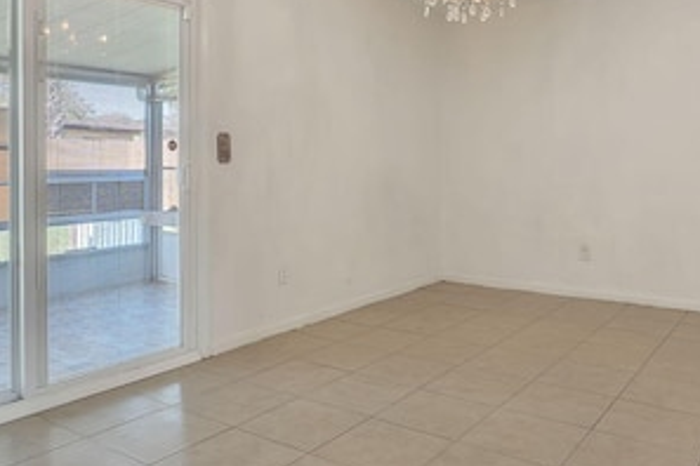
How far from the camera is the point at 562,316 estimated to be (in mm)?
5153

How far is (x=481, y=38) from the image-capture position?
6047 mm

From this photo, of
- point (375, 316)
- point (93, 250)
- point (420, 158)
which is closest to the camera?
point (93, 250)

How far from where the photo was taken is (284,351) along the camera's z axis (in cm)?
438

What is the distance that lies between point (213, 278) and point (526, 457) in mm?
2289

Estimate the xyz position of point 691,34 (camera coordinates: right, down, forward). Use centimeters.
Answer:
(280, -164, 500)

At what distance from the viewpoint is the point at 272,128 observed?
4617 mm

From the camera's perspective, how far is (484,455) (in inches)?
113

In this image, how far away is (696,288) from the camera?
524 centimetres

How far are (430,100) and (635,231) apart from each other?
227 cm

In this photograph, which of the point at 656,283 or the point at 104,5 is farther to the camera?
the point at 656,283

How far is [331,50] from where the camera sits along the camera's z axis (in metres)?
5.06

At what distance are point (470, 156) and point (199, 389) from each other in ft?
12.1

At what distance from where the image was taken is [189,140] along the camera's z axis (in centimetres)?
405

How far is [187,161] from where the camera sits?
13.3 ft

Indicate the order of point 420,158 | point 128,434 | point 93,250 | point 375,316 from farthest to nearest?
point 420,158
point 375,316
point 93,250
point 128,434

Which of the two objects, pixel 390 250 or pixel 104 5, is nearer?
pixel 104 5

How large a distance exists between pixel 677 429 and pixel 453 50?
13.9 ft

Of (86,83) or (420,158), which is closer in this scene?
(86,83)

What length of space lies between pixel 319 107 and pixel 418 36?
64.2 inches

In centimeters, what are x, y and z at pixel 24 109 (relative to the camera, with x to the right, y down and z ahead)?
(-164, -64, 324)

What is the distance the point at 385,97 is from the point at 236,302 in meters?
2.36

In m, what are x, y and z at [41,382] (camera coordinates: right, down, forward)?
(-1.59, 0.75, 3.45)
